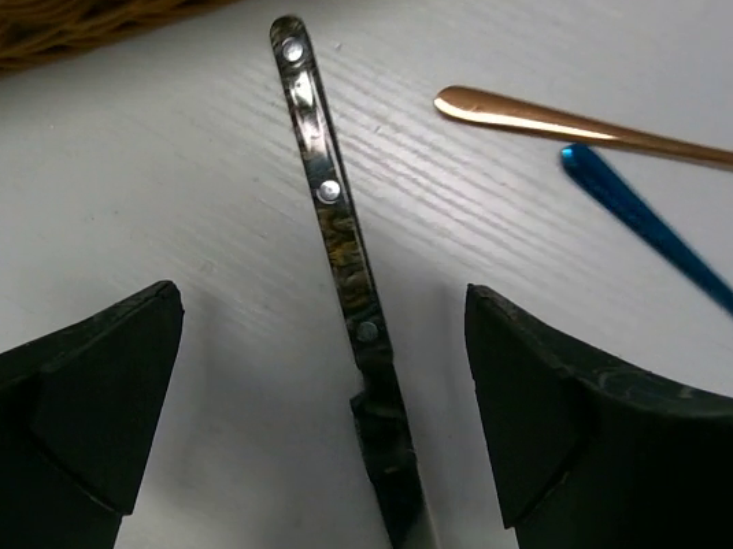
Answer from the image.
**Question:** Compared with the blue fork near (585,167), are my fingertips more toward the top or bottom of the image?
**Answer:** bottom

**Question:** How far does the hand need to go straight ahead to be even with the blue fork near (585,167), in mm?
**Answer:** 43 mm

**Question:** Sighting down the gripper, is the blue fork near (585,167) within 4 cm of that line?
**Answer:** nope

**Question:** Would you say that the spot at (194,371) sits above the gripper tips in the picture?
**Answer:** nope

